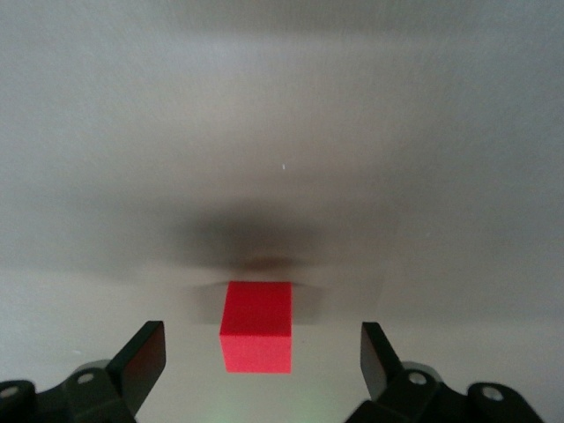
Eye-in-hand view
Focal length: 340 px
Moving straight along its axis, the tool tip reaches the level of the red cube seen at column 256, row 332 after 0.9 cm.
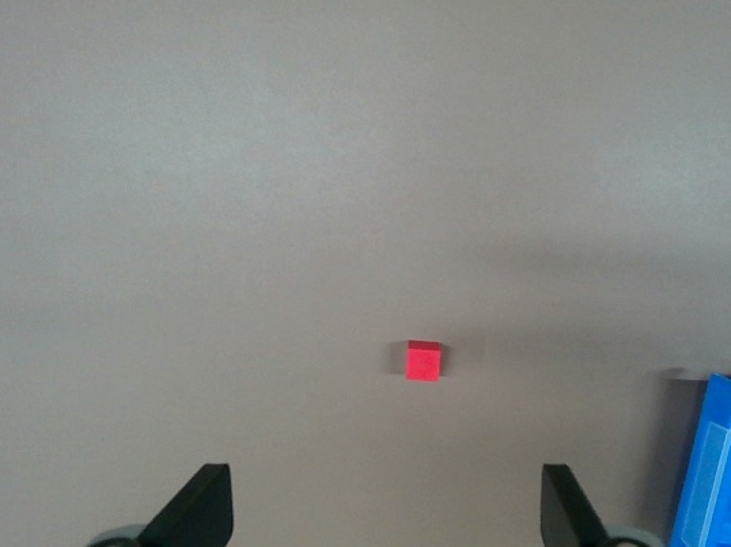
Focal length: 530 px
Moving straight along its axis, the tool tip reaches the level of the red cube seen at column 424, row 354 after 39.9 cm.
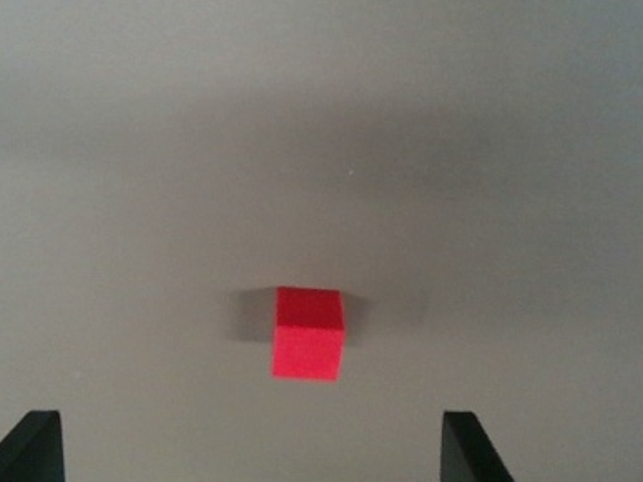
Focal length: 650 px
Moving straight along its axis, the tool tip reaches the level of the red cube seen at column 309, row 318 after 17.2 cm.
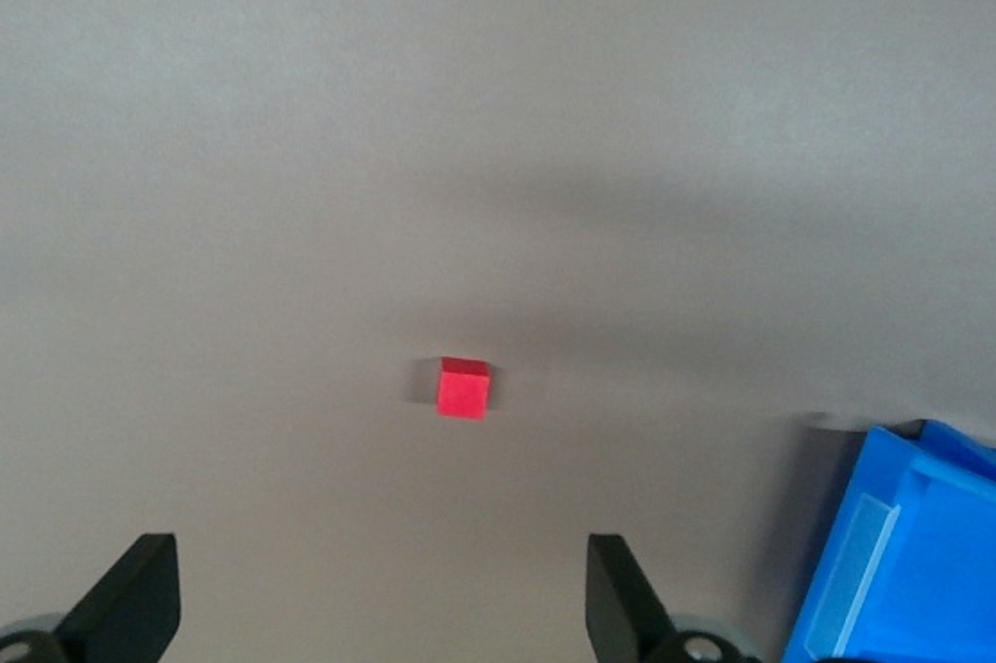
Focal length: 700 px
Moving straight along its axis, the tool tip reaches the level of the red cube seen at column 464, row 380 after 35.1 cm.
